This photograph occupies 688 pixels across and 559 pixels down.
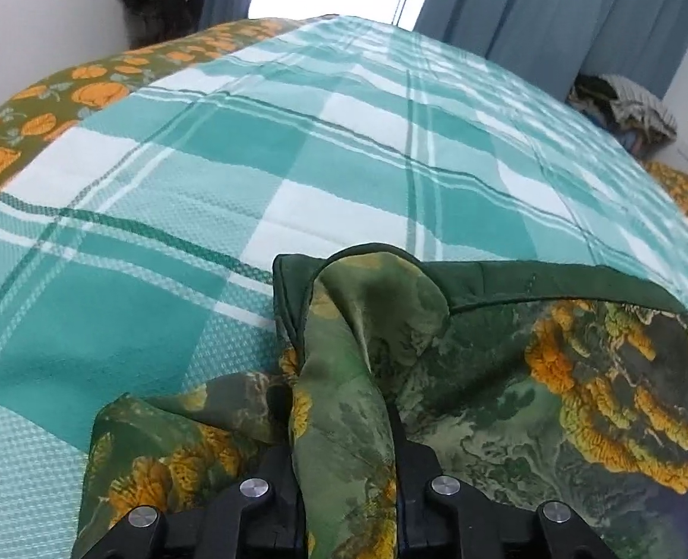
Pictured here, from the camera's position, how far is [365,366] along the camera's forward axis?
102mm

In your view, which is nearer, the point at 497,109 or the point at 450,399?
the point at 450,399

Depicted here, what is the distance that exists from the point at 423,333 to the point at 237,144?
0.162 meters

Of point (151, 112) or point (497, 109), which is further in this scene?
point (497, 109)

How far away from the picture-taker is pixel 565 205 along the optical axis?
329 millimetres

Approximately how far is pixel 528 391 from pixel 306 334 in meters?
0.093

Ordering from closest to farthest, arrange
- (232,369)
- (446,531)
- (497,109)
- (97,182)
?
(446,531)
(232,369)
(97,182)
(497,109)

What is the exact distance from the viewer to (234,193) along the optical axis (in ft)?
0.574

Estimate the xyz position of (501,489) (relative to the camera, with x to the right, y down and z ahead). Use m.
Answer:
(0.057, 0.073, 0.106)

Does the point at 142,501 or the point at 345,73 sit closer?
the point at 142,501

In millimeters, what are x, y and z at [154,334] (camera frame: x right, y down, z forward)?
(-64, 17, 111)

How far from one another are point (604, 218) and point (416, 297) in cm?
38.1

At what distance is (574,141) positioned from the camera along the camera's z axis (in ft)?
2.173

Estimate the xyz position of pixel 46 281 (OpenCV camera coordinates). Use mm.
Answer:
(-118, -4, 110)

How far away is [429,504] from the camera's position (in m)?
0.069

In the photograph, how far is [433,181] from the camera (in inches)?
10.39

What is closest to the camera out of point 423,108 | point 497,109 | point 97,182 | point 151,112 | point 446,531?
point 446,531

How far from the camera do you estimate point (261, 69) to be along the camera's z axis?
0.347 meters

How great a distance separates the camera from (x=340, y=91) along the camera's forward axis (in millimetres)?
337

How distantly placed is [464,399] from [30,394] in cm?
15.4

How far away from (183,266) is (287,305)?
47mm

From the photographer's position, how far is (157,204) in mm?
155

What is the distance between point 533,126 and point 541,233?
16.60 inches
